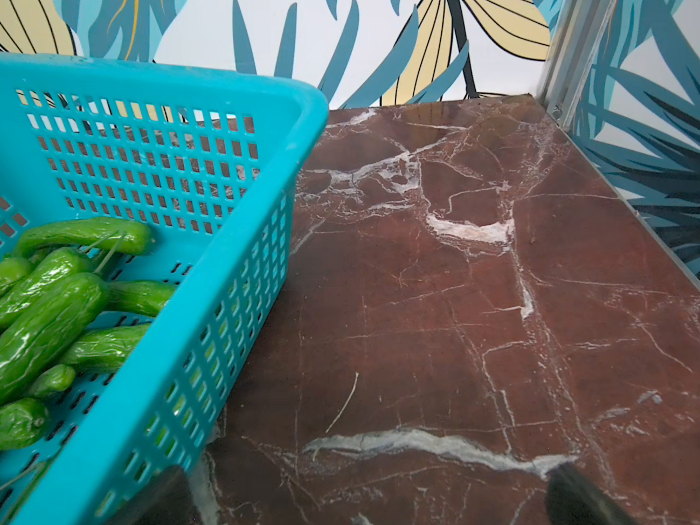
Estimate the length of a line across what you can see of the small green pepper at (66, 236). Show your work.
True size: about 8.4 cm
Edge pixels: (20, 236), (151, 236)
Size in pixels = 151 - 20 = 131 px
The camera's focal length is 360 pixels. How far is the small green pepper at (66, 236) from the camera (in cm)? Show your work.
Depth = focal length * true size / size in pixels = 360 * 8.4 / 131 = 23.1 cm
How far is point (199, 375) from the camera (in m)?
0.144
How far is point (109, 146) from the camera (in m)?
0.240
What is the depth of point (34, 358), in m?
0.181
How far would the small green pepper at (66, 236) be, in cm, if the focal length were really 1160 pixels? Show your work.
Depth = focal length * true size / size in pixels = 1160 * 8.4 / 131 = 74.4 cm
